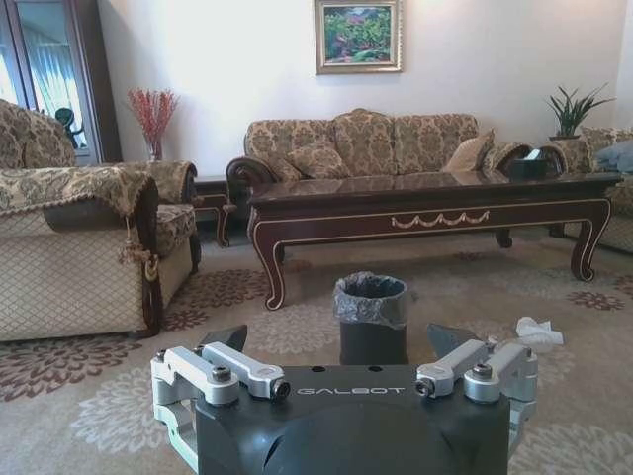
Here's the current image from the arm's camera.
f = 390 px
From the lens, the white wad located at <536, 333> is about 140.2cm away.
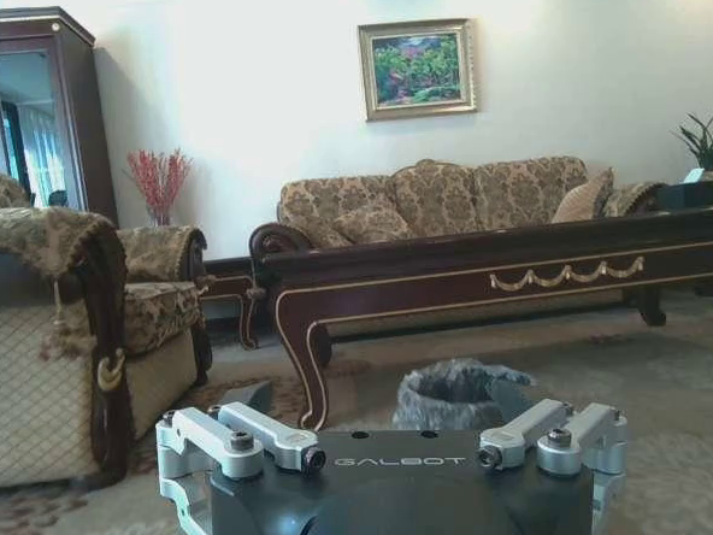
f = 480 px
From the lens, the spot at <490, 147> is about 352.9cm away.
